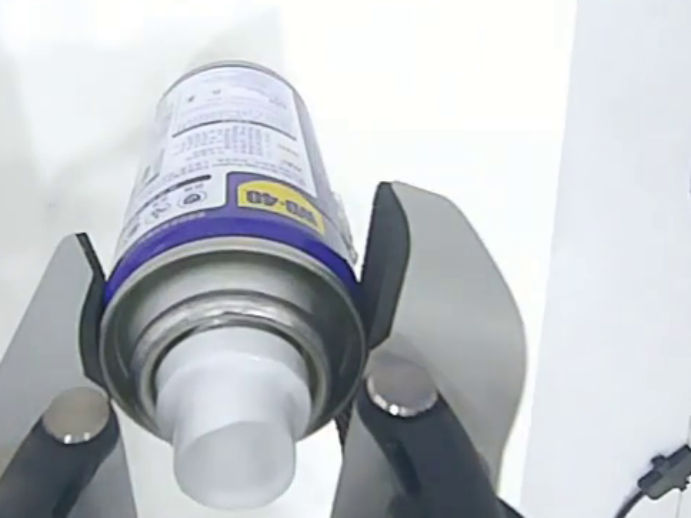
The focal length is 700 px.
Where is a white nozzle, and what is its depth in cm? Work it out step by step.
Position in the image: (231, 395)
Edge pixels: (232, 327), (232, 508)
Span in pixels = 508 − 327 = 181 px
Actual span ≈ 2.5 cm
Distance from the camera = focal length × actual span / span in pixels = 700 × 2.5 / 181 = 9.7 cm
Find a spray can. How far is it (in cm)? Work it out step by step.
Position in the image: (231, 327)
Edge pixels: (105, 304), (353, 267)
Span in pixels = √((353 − 105)² + (304 − 267)²) = 251 px
Actual span ≈ 3.8 cm
Distance from the camera = focal length × actual span / span in pixels = 700 × 3.8 / 251 = 10.6 cm
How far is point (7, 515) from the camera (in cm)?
7.6
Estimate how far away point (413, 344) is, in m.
0.09
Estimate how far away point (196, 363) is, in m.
0.10
